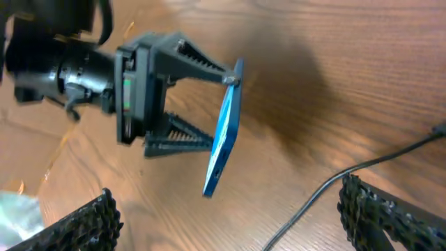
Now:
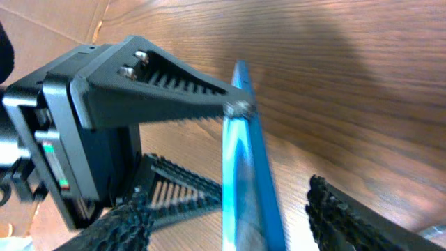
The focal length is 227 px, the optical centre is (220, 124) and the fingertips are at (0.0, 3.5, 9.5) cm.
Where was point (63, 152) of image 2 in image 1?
[134, 86]
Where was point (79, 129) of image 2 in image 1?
[147, 73]
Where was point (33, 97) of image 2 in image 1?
[129, 53]
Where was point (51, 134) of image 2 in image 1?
[132, 74]
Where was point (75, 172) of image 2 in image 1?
[136, 100]
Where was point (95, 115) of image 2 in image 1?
[156, 67]
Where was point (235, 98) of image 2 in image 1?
[229, 74]
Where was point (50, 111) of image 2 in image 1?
[135, 61]
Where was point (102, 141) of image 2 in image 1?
[152, 86]
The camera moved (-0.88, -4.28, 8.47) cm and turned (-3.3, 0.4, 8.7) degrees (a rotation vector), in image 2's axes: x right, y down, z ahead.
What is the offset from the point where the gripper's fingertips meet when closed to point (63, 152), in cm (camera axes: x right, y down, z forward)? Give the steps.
In image 1: (134, 86)
Lens distortion: small
With the camera's turn undone = (134, 86) rotated by (3.3, -0.4, -8.7) degrees = (126, 86)
Disparity in y = 86 - 152 = -66 px
Pixels from centre = 86 - 124 = -38 px
Depth = (focal length * move down - pixels from centre * move ahead) / disparity = (227 * (-4.28) - (-38) * 8.47) / (-66) = (-971.56 - (-321.86)) / (-66) = -649.7 / (-66) = 9.8 cm
Right of the camera = (x - centre x) * depth / focal length = (63 - 220) * 9.8 / 227 = -6.8 cm
Down from the camera = (y - centre y) * depth / focal length = (152 - 124) * 9.8 / 227 = 1.2 cm
From the fingertips = (right, down, depth) - fingertips = (-6.8, 1.2, 9.8) - (0.0, 3.5, 9.5) = (-6.8, -2.3, 0.3) cm
Between the fingers? no
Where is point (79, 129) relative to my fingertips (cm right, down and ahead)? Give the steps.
In image 1: (147, 73)
Lens distortion: small
With the camera's turn undone = (147, 73) rotated by (3.3, -0.4, -8.7) degrees = (136, 71)
Disparity in y = 71 - 129 = -58 px
Pixels from centre = 71 - 124 = -53 px
Depth = (focal length * move down - pixels from centre * move ahead) / disparity = (227 * (-4.28) - (-53) * 8.47) / (-58) = (-971.56 - (-448.91)) / (-58) = -522.65 / (-58) = 9.0 cm
Right of the camera = (x - centre x) * depth / focal length = (79 - 220) * 9.0 / 227 = -5.6 cm
Down from the camera = (y - centre y) * depth / focal length = (129 - 124) * 9.0 / 227 = 0.2 cm
From the fingertips = (right, down, depth) - fingertips = (-5.6, 0.2, 9.0) - (0.0, 3.5, 9.5) = (-5.6, -3.3, -0.5) cm
Between the fingers? no
